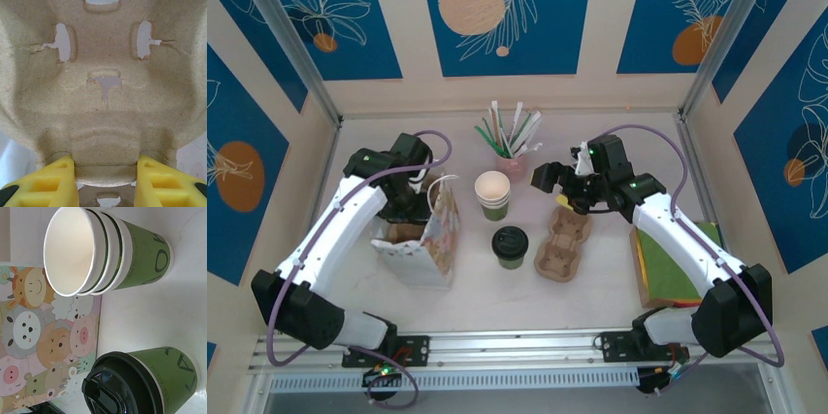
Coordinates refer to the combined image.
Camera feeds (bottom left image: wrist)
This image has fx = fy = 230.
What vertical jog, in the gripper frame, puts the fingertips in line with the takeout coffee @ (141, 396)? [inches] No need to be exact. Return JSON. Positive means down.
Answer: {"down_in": 4}
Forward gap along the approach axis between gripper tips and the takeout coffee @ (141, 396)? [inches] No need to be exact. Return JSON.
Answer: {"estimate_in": 3}
